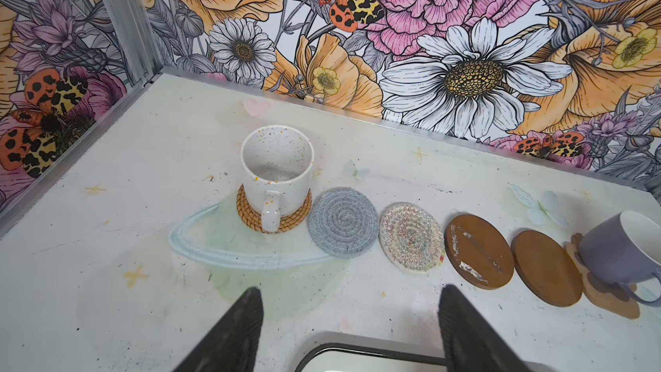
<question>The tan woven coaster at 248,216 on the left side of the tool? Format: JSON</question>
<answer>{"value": true}</answer>
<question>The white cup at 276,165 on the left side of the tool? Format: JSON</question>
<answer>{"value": true}</answer>
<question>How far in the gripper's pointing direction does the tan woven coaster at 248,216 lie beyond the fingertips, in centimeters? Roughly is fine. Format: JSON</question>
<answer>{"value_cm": 24}</answer>
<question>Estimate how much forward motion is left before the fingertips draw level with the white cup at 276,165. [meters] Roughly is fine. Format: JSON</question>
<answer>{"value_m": 0.30}</answer>
